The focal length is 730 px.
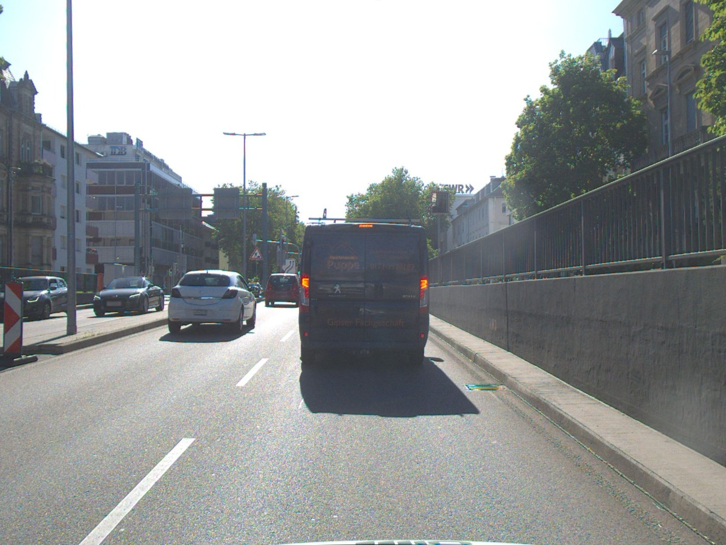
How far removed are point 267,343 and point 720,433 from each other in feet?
35.9

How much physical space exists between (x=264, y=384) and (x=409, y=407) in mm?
2423

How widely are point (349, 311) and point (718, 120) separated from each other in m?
9.14

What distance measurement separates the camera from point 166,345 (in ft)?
47.7

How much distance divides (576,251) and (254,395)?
15.0ft

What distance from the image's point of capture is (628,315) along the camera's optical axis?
7032 millimetres

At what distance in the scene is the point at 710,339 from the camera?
550cm

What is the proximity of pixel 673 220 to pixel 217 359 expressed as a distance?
7.89 meters

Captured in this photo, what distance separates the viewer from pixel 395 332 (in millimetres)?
10999

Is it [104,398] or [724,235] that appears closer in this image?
[724,235]

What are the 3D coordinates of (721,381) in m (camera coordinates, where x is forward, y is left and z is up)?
(5.33, -2.62, -0.76)

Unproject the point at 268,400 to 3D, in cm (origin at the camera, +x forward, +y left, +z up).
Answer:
(854, 109, -142)

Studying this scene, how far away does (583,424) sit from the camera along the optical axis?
6.83 m

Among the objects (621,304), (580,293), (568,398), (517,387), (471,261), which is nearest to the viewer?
(621,304)

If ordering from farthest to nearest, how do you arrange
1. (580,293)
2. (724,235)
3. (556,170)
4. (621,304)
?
(556,170), (580,293), (621,304), (724,235)

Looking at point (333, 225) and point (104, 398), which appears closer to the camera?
point (104, 398)

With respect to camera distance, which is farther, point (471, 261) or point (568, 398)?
point (471, 261)

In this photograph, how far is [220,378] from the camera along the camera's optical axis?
10.3 meters

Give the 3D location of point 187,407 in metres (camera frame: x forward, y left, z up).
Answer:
(8.21, 1.96, -1.43)

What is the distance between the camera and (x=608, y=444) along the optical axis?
6.10 m

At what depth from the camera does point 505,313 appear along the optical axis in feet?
41.5

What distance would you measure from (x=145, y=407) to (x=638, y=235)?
5.56 m

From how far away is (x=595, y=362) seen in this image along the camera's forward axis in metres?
8.10
